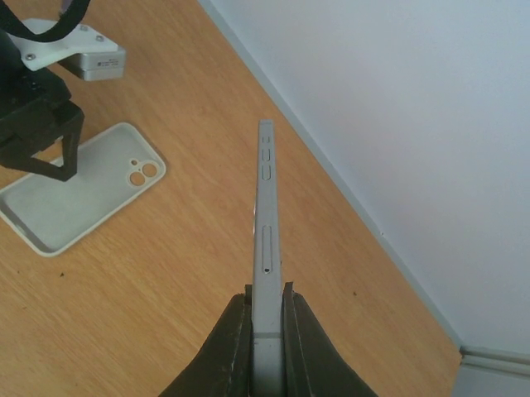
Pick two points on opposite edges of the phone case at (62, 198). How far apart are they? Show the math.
Real span ~ 15.3 cm
Edge pixels: (16, 232), (144, 139)
Apparent span = sqrt((144 - 16)**2 + (232 - 139)**2) = 158 px
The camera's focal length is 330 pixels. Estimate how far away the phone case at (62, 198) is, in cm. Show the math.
Depth = focal length * real span / apparent span = 330 * 15.3 / 158 = 32.0 cm
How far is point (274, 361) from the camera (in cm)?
7.6
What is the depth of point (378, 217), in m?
0.549
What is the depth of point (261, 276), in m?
0.094
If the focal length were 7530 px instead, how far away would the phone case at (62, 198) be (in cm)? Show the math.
Depth = focal length * real span / apparent span = 7530 * 15.3 / 158 = 729.2 cm
